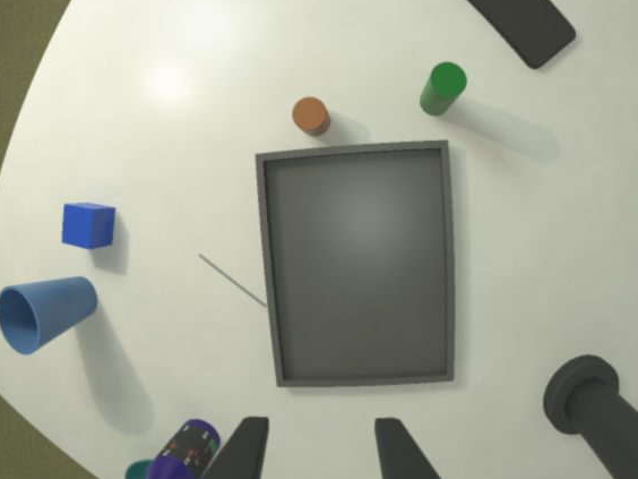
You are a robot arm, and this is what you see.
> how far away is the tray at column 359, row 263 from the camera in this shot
36.7 cm.
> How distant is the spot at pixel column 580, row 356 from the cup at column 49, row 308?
53.6 cm.
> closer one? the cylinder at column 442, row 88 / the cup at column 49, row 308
The cylinder.
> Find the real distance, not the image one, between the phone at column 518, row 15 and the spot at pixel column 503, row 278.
25.7 cm.
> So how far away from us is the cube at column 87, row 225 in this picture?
36.0 cm.
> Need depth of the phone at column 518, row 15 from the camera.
31.6 cm.
